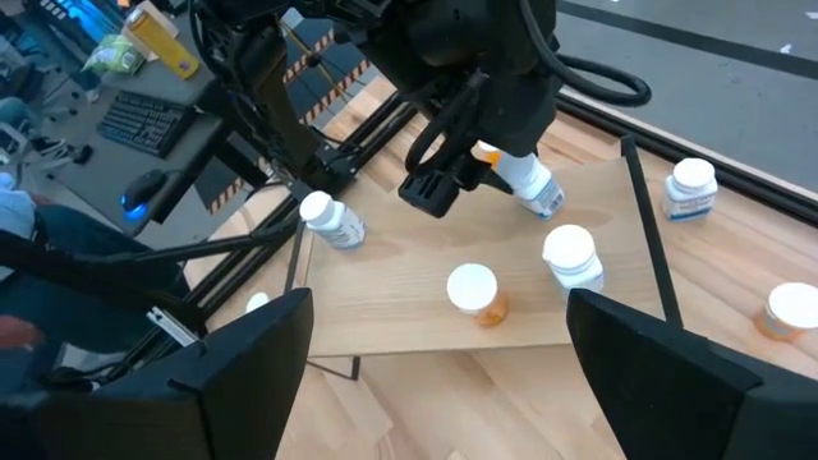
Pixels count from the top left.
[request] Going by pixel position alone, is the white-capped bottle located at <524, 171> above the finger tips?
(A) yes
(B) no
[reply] A
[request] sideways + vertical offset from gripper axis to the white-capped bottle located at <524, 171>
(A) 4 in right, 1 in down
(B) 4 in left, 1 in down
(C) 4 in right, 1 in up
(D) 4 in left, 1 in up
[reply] A
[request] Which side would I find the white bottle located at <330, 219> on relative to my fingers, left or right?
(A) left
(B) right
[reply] A
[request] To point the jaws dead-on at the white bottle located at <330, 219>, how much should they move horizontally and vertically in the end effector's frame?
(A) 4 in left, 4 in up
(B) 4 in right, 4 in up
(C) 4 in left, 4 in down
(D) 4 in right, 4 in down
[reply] C
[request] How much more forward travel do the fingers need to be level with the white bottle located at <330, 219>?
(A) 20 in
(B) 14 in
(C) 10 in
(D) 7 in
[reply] B
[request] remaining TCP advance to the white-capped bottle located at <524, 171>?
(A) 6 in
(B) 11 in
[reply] B
